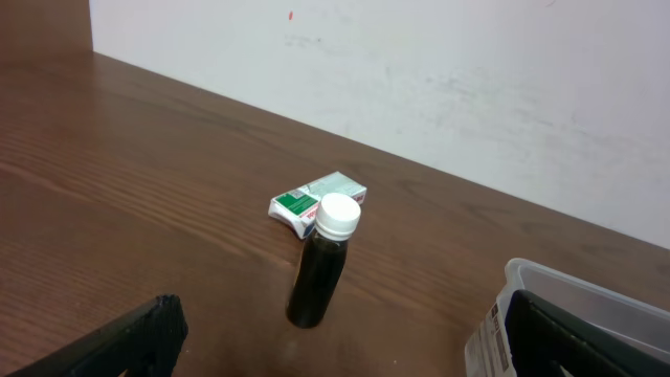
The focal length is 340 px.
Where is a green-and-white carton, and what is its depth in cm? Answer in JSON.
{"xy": [294, 205], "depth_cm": 35.9}
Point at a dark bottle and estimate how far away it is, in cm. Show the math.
Pixel: (338, 213)
Edges: (302, 254), (342, 267)
Size in pixels = sqrt((342 - 302)**2 + (267 - 254)**2) = 42 px
True size ~ 3.1 cm
Distance from the camera = focal length * true size / size in pixels = 340 * 3.1 / 42 = 25.1 cm
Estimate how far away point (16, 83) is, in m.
0.47
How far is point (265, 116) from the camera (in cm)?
60.1
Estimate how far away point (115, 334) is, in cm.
6.9
